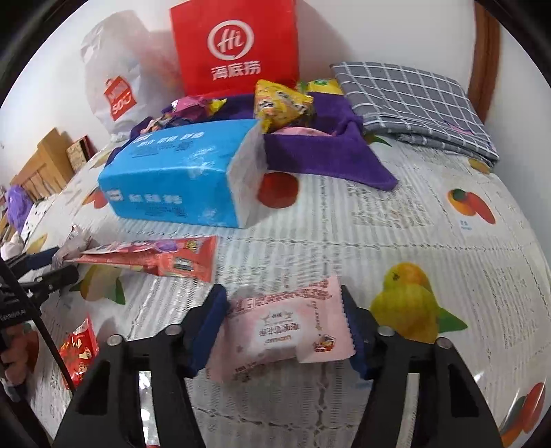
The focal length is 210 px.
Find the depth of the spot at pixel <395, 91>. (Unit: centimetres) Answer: 29.2 centimetres
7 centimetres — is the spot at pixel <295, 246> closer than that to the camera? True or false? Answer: False
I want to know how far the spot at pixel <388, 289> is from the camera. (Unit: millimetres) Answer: 122 millimetres
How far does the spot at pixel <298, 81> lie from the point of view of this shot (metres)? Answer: 0.318 metres
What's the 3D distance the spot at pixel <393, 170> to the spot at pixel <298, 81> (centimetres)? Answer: 25.5 centimetres
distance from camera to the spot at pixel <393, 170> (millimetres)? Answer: 207 millimetres
